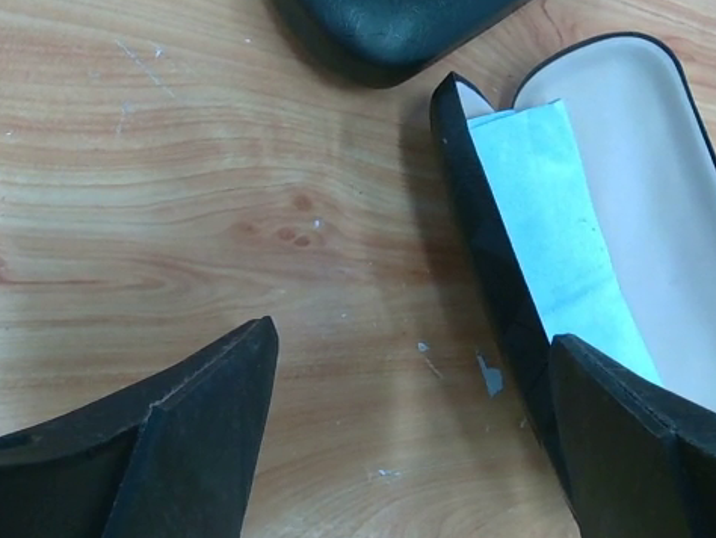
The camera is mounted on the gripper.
Looking at pixel x=272, y=290 and pixel x=74, y=532, the one further back is pixel x=272, y=290.
The actual distance between pixel x=74, y=532 and pixel x=327, y=30 is close to 0.13m.
From where the picture was taken, pixel x=327, y=30 is about 0.15m away.
Of the pair pixel x=546, y=228 and pixel x=49, y=136, the one farther out is pixel x=546, y=228.
Checking pixel x=604, y=44 against pixel x=153, y=407, the farther from the camera turns out to be pixel x=604, y=44.
